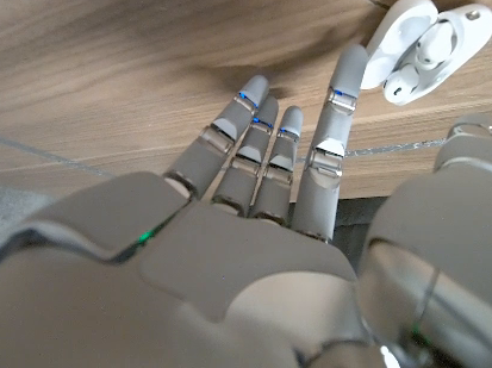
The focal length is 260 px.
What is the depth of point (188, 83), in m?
0.19
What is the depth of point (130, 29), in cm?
14.7
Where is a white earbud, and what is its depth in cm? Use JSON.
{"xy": [434, 45], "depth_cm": 13.4}
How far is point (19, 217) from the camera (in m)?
0.48
